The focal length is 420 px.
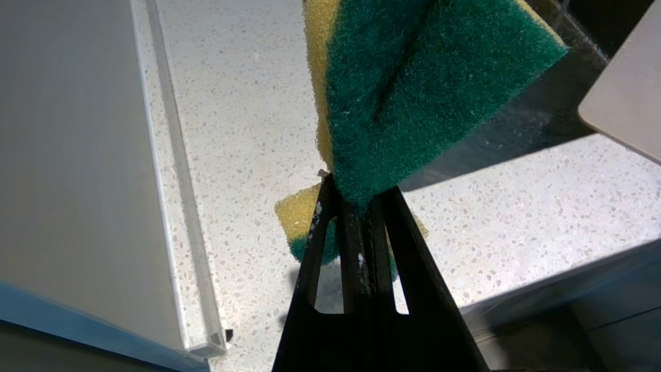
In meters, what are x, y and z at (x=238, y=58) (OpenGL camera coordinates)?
(-0.096, 0.131, -0.436)

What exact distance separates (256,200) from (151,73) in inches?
5.83

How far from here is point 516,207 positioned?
34.6 cm

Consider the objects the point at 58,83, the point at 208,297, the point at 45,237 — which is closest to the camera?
the point at 45,237

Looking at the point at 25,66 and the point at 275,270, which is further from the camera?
the point at 275,270

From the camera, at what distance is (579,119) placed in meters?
0.396

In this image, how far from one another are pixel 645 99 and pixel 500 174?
16.2cm

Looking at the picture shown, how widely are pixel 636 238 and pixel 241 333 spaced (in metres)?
0.312

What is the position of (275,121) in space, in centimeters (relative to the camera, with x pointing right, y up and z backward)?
(-5.1, 5.9, -39.3)

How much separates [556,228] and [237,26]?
37.1cm

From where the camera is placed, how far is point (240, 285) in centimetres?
31.9

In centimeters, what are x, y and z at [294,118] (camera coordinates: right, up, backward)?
(-3.4, 6.2, -39.4)

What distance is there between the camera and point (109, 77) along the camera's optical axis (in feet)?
0.968

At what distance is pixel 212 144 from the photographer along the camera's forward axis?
382 millimetres

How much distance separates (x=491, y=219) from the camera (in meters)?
0.341

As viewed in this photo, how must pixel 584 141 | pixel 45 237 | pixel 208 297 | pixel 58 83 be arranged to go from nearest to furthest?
pixel 45 237 < pixel 58 83 < pixel 208 297 < pixel 584 141

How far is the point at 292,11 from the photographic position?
1.553ft

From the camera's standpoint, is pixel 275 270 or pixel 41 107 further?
pixel 275 270

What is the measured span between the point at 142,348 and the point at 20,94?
145 mm

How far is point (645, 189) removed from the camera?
0.350 metres

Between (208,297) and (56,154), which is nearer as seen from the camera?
(56,154)

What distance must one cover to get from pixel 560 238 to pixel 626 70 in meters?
0.197

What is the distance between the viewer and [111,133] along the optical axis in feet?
0.878
